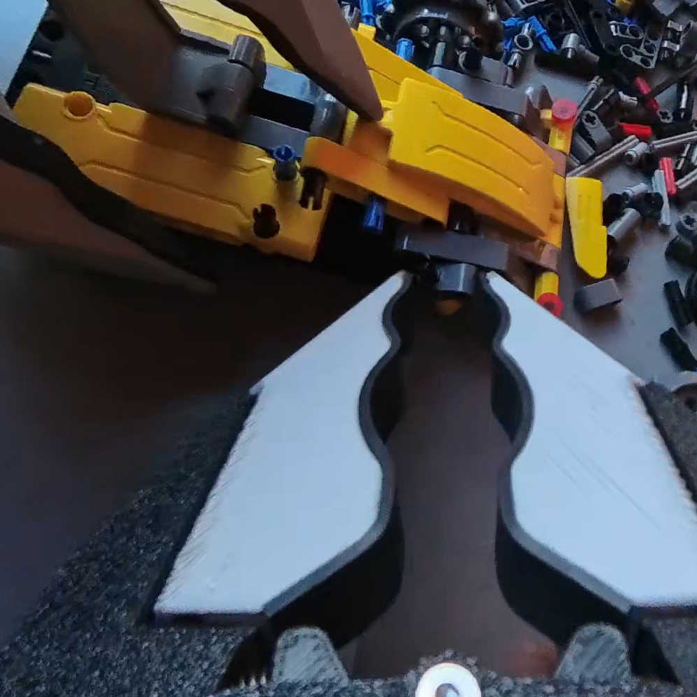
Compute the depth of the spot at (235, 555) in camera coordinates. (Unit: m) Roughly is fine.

0.07m

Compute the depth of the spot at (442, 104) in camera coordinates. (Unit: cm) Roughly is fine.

14cm

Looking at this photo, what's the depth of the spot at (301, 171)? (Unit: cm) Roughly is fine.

14cm

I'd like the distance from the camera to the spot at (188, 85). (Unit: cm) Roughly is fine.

14cm

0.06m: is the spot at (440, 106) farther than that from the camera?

yes

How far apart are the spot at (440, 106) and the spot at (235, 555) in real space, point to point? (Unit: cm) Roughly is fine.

11cm

